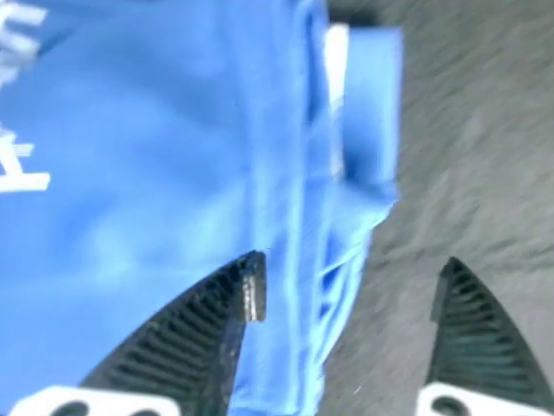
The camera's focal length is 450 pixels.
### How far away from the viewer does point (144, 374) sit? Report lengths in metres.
0.086

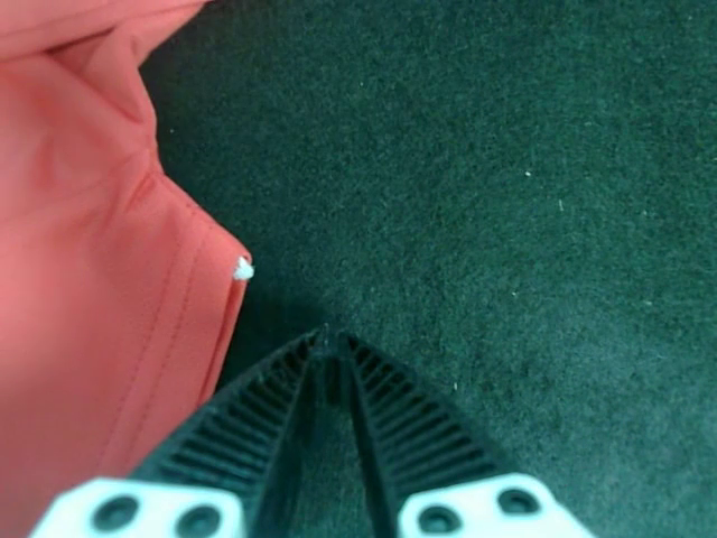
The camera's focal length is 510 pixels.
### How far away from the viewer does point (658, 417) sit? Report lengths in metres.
0.150

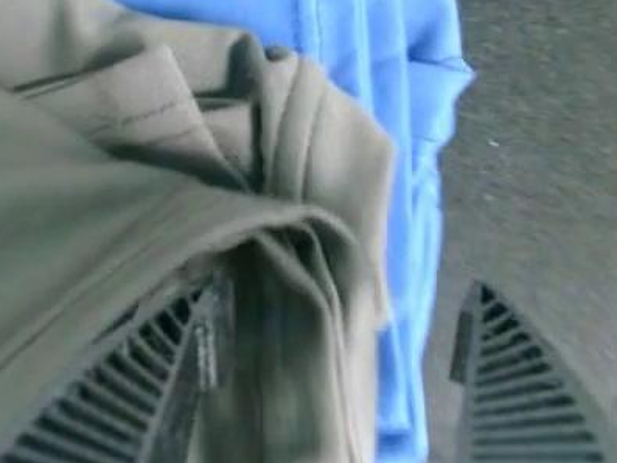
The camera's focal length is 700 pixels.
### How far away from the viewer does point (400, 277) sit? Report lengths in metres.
0.187

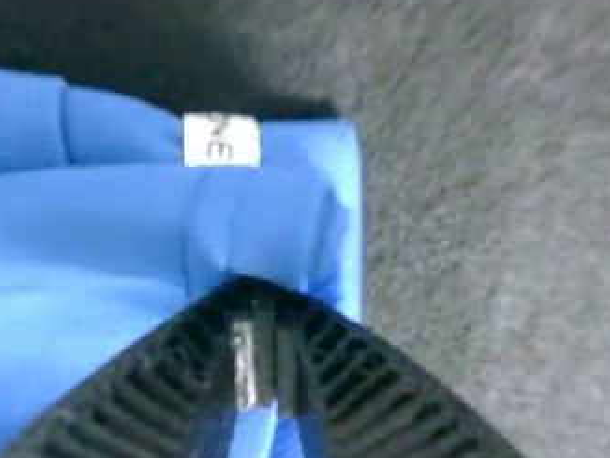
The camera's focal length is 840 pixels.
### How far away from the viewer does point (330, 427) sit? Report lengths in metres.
0.100

